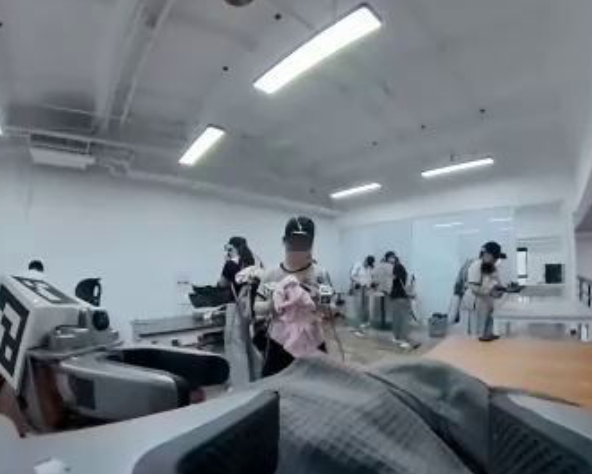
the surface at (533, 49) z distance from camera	1.91 metres
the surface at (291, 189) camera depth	5.82 metres
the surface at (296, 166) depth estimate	6.06 metres
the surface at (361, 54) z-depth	2.74 metres
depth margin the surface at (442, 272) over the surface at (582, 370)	4.15 metres
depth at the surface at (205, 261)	5.11 metres
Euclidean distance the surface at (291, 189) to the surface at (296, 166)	0.62 metres
